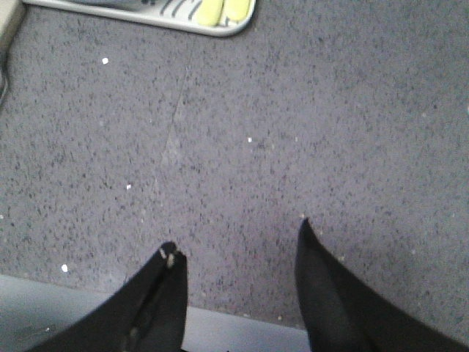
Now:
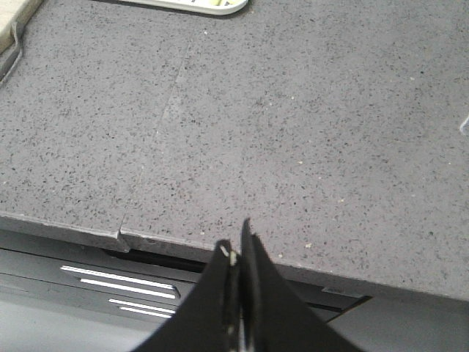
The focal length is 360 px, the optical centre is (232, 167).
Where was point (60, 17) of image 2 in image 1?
[45, 37]
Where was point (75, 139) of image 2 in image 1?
[72, 190]
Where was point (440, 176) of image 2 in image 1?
[442, 230]
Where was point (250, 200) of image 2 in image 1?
[250, 258]
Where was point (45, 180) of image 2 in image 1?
[45, 237]
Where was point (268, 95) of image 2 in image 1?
[271, 136]
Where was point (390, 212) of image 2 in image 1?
[390, 272]
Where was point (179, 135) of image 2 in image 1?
[178, 184]
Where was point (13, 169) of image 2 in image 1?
[12, 224]
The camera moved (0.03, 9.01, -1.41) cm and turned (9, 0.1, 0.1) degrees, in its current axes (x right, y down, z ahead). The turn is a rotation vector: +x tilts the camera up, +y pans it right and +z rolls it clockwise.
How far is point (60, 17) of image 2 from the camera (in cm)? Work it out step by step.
In image 1: (45, 37)
Lens distortion: small
Corrected for the turn = (45, 37) rotated by (-9, -0.1, -0.1) degrees = (52, 98)
Shift in y = 98 - 17 = 81 px
Pixels from centre = 98 - 167 = -69 px
Depth = (focal length * move down - pixels from centre * move ahead) / shift = (360 * 9.01 - (-69) * (-1.41)) / 81 = (3243.6 - 97.29) / 81 = 3146.31 / 81 = 38.8 cm
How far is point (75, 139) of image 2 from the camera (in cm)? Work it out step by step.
In image 1: (72, 190)
Lens distortion: small
Corrected for the turn = (72, 190) rotated by (-9, -0.1, -0.1) degrees = (68, 248)
Shift in y = 248 - 139 = 109 px
Pixels from centre = 248 - 167 = 81 px
Depth = (focal length * move down - pixels from centre * move ahead) / shift = (360 * 9.01 - 81 * (-1.41)) / 109 = (3243.6 - (-114.21)) / 109 = 3357.81 / 109 = 30.8 cm
